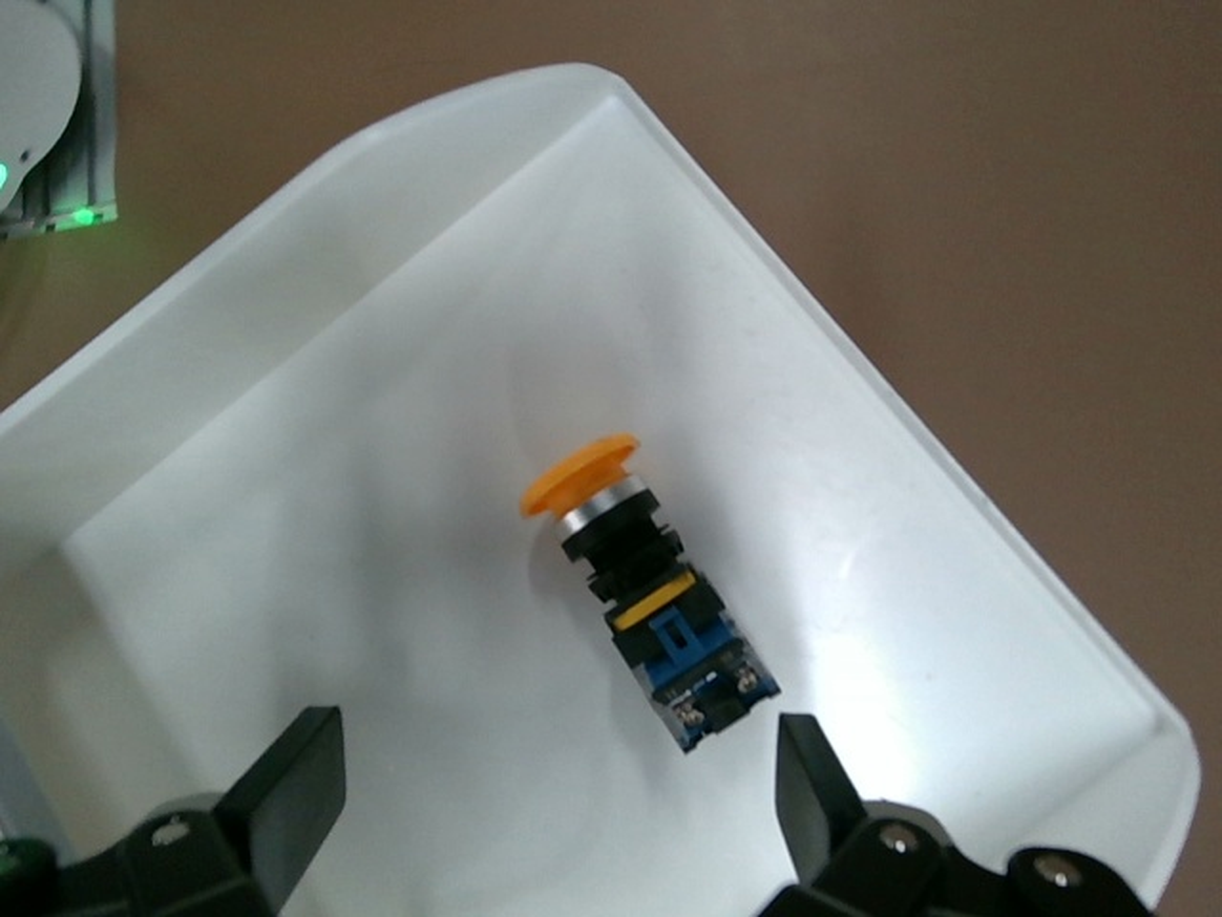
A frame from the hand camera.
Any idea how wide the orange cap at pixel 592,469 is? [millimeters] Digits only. 12
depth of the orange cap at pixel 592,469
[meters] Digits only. 0.187
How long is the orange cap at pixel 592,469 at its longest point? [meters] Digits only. 0.036
